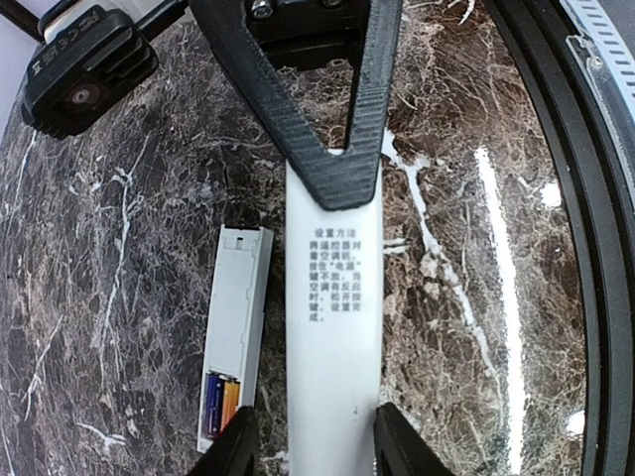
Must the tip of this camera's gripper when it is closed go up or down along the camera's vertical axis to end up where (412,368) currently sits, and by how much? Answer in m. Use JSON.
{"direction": "down", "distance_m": 0.021}

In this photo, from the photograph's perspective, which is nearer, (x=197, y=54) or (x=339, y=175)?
(x=339, y=175)

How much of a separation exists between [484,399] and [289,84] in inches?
10.05

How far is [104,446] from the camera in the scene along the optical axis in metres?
0.228

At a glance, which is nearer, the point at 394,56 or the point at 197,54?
the point at 394,56

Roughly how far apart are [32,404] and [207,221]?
313mm

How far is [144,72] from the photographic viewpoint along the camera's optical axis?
0.110 meters

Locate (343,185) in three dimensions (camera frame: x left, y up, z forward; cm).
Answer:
(-1.0, 1.5, 9.3)

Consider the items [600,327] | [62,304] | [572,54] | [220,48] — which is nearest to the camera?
[220,48]

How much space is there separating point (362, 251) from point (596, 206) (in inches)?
7.36

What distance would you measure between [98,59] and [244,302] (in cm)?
14.6

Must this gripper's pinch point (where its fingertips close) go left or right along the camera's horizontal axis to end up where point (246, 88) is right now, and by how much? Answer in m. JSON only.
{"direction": "left", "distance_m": 0.020}

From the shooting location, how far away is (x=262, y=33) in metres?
0.094

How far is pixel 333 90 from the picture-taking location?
9.15 inches

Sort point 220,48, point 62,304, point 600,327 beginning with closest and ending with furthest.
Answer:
point 220,48 → point 600,327 → point 62,304

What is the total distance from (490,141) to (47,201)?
434mm

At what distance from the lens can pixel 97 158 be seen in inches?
11.51

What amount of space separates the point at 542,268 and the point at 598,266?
0.044 m

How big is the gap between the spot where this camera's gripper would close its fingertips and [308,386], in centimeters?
1.1

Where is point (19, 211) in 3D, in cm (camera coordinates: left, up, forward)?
(37.5, 3.6, 32.8)

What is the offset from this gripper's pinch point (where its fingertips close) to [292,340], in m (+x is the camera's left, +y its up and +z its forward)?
(0.007, 0.024, 0.005)

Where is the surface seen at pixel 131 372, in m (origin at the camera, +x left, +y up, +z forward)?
(0.142, -0.106, 0.233)

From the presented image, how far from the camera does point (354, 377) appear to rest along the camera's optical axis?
3.71 inches

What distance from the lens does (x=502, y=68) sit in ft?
0.657

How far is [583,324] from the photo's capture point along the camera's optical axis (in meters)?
0.156

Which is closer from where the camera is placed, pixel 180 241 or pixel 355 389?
pixel 355 389

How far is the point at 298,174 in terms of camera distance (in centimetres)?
9.4
